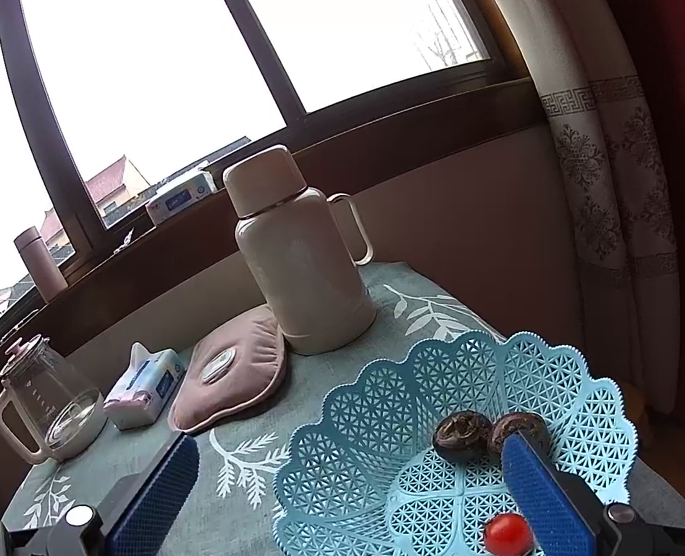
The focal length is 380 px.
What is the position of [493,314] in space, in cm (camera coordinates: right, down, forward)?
(34.8, 7.7, 82.3)

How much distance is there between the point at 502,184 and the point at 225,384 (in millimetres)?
677

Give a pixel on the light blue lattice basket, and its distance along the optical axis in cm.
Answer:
(388, 419), 27.6 cm

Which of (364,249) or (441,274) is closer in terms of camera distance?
(364,249)

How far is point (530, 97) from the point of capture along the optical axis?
2.344 ft

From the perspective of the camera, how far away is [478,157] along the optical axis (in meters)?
0.733

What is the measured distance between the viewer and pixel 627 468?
128 mm

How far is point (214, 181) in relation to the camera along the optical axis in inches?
28.55

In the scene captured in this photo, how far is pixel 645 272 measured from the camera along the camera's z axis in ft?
2.175

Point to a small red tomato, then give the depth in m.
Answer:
(507,534), 0.151 m

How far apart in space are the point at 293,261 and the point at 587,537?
0.394 m

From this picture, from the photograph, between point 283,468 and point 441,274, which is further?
point 441,274

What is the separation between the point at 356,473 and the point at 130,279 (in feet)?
1.940

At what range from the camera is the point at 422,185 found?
2.377ft

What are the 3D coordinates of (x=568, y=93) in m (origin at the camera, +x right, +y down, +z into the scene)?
(0.445, -0.389, 0.601)

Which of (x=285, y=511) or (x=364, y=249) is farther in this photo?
(x=364, y=249)

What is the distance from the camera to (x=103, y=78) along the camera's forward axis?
2.178 feet

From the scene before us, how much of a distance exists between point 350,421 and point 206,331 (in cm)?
50.3

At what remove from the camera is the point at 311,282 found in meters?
0.435
